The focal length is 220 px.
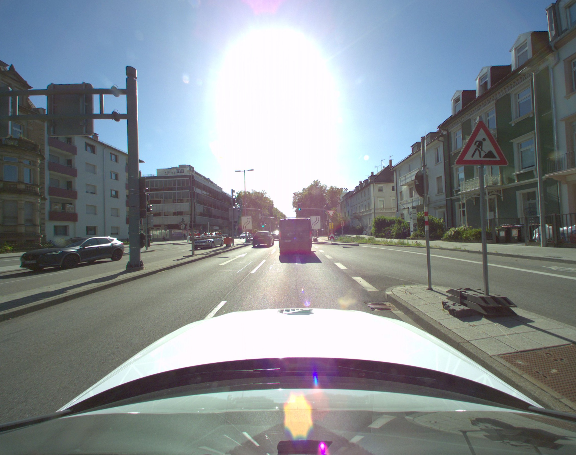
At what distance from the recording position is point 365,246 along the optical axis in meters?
16.0

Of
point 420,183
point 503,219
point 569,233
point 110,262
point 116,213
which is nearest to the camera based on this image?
point 420,183

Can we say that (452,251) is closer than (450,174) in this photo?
Yes

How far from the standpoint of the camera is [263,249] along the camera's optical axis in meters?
17.1

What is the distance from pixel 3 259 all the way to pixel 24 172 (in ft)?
31.0

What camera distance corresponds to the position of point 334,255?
39.8ft

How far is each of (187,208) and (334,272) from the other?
5696 centimetres

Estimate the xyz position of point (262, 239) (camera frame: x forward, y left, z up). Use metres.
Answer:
(19.18, 2.23, -1.08)

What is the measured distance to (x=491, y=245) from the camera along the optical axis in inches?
475

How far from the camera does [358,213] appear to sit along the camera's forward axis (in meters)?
55.8

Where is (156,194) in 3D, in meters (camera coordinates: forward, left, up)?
(57.40, 34.44, 8.55)

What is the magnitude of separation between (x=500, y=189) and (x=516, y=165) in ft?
6.59

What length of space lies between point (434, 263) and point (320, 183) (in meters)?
73.5

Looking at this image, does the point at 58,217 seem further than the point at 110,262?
Yes

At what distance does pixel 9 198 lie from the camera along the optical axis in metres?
20.1

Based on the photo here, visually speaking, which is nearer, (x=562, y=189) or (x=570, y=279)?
(x=570, y=279)

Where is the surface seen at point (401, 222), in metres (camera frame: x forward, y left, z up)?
(30.34, -16.11, 0.71)

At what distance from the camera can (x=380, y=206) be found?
154ft

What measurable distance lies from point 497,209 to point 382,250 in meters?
13.0

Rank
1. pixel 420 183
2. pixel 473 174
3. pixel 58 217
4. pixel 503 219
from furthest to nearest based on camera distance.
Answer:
pixel 58 217, pixel 473 174, pixel 503 219, pixel 420 183

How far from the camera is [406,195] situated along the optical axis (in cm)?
3240

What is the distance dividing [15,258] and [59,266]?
37.5 feet

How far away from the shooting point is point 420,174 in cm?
422
